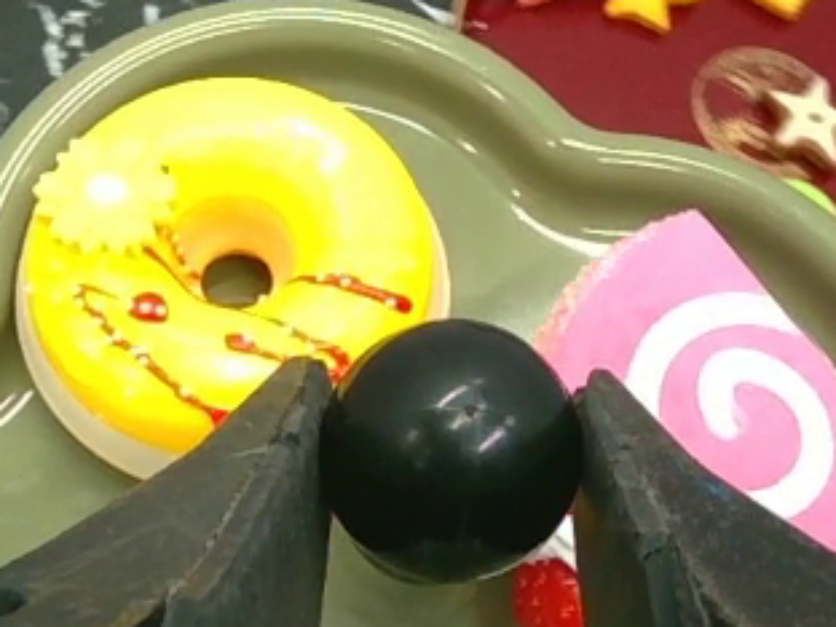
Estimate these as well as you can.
1. Suppose a radar at the camera lens pinged once. Would the echo off the yellow doughnut @ (x=226, y=170) arrive before the echo off the black knob @ (x=454, y=438)?
no
2. Which direction, left or right in the image, do you nudge the yellow doughnut @ (x=226, y=170) to move it nearer the black knob @ (x=454, y=438)?
right
3. Should a gripper that must stay clear of the black knob @ (x=454, y=438) avoid moving right from the yellow doughnut @ (x=226, y=170), as seen by the camera?
yes
4. Suppose a radar at the camera lens pinged once. Would the echo off the yellow doughnut @ (x=226, y=170) arrive before the echo off the black knob @ (x=454, y=438)?
no
